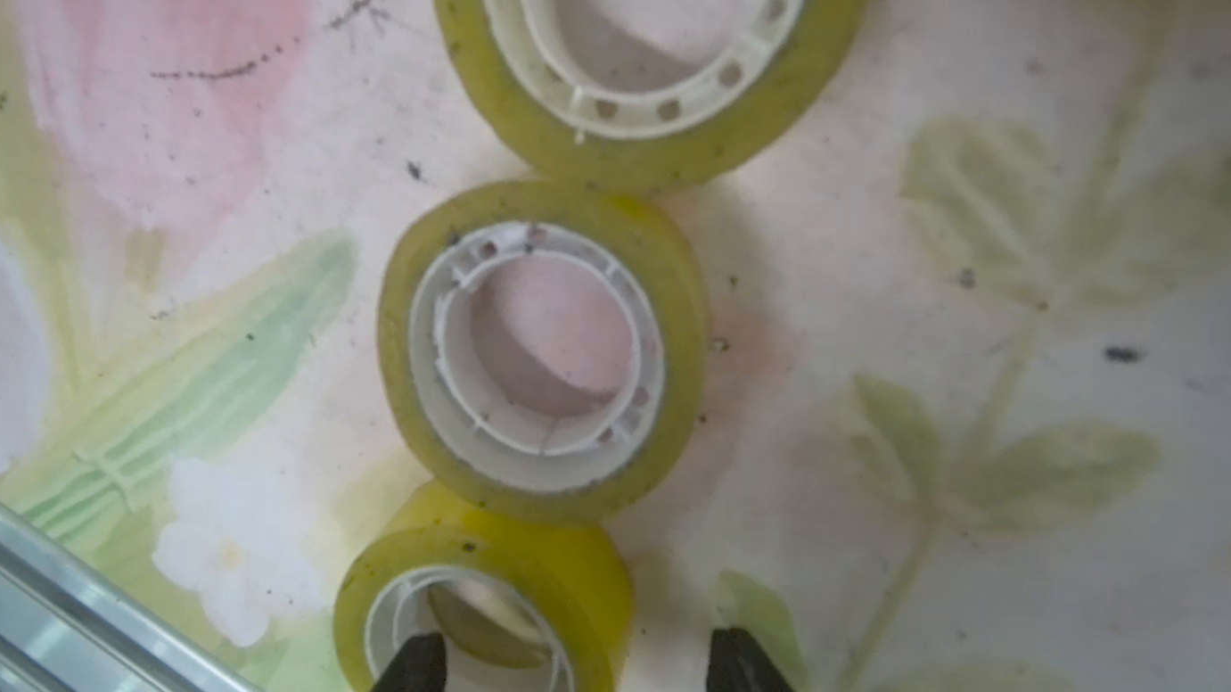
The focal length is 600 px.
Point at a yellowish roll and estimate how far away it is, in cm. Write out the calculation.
Location: (529, 686)
Edge pixels: (337, 601), (617, 680)
Size in the image = √((617 - 337)² + (680 - 601)²) = 291 px
Actual size ≈ 4.7 cm
Distance = focal length · actual size / size in the image = 600 · 4.7 / 291 = 9.7 cm
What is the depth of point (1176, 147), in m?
0.07
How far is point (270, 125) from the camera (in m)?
0.10
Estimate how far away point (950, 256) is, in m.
0.08
